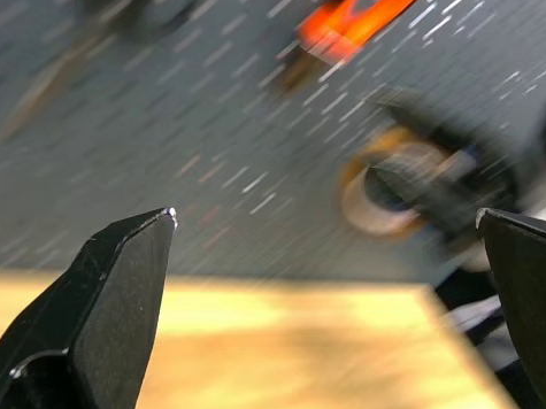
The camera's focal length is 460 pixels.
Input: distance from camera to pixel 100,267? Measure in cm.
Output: Roughly 7.4 centimeters.
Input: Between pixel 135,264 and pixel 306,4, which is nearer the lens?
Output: Pixel 135,264.
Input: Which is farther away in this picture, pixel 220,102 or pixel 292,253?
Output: Pixel 292,253.
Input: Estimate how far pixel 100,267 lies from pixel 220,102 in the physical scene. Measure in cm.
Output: Roughly 25.9 centimeters.
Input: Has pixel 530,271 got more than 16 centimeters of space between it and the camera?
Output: Nope.
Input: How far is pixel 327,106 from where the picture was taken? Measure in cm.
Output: Roughly 36.1 centimeters.
